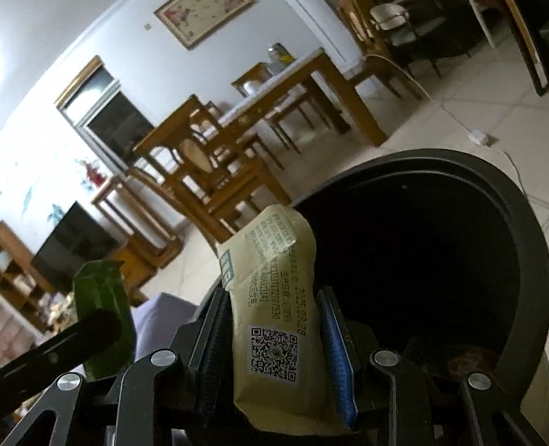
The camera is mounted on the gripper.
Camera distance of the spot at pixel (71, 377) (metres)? 0.06
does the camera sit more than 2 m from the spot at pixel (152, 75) yes
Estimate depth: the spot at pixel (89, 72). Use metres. 2.78
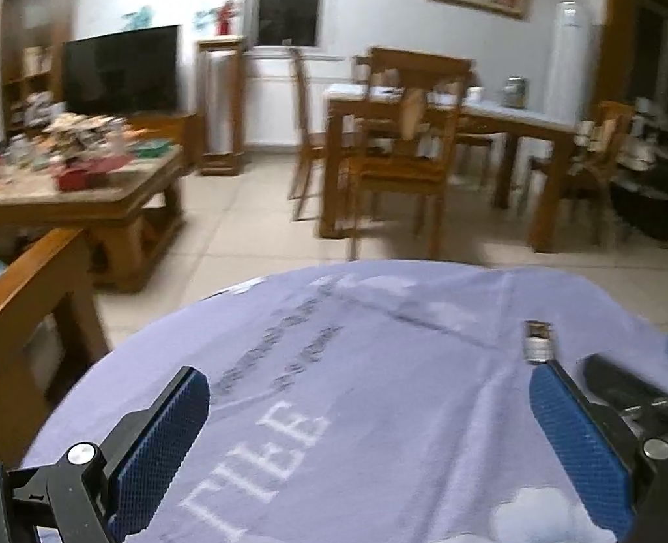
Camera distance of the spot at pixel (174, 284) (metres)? 1.62
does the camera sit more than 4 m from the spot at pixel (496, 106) no
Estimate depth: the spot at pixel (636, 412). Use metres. 0.11
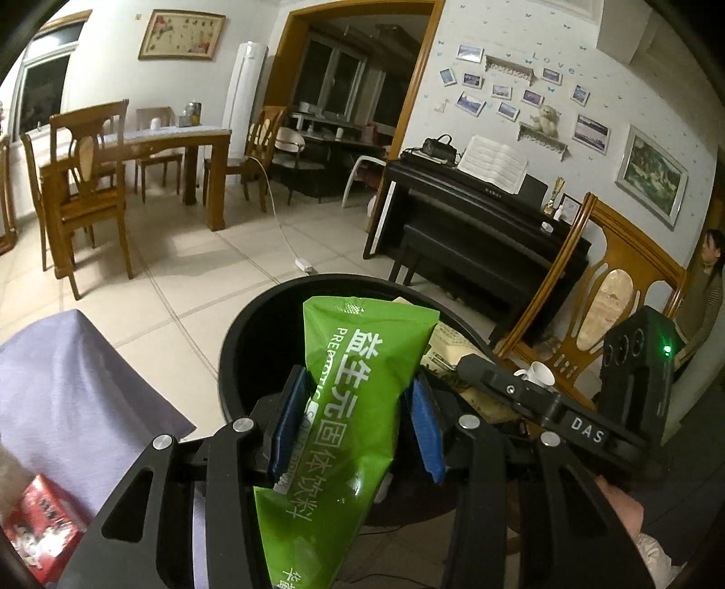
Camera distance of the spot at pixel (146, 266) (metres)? 1.31
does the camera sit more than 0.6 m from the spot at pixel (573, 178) yes
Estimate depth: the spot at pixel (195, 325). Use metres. 1.10
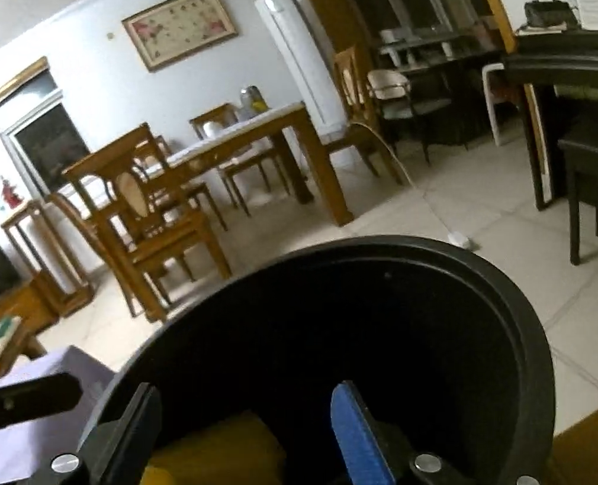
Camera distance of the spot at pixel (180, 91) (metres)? 3.08
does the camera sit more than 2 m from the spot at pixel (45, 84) yes
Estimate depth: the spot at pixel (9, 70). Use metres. 2.35
